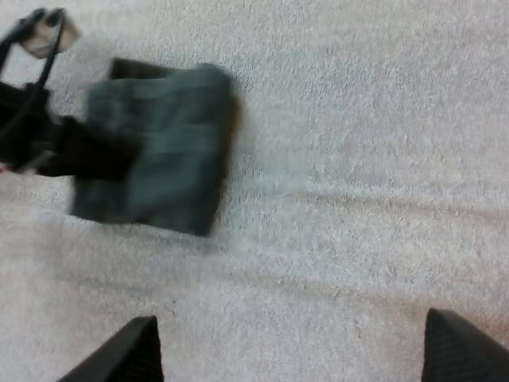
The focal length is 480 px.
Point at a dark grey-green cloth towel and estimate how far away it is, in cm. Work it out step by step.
Position in the image: (172, 117)
Edge pixels: (142, 222), (161, 78)
Apparent size = sqrt((161 - 142)^2 + (222 - 78)^2) = 145 px
Actual size ≈ 13.5 cm
Distance from the camera = focal length * actual size / apparent size = 480 * 13.5 / 145 = 44.7 cm
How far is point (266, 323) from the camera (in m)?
0.376
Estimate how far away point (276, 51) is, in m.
0.429
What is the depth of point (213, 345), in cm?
38.9
